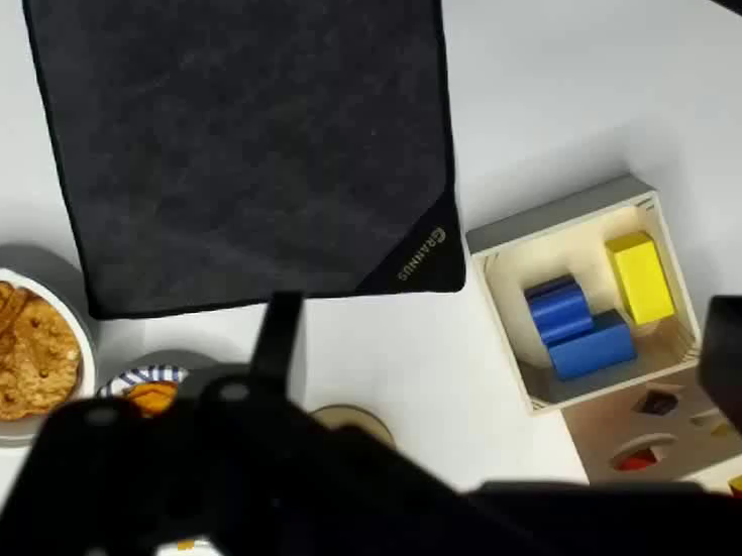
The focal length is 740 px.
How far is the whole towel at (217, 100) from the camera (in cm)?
57.1
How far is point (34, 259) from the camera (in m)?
0.610
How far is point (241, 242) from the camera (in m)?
0.591
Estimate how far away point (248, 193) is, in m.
0.580
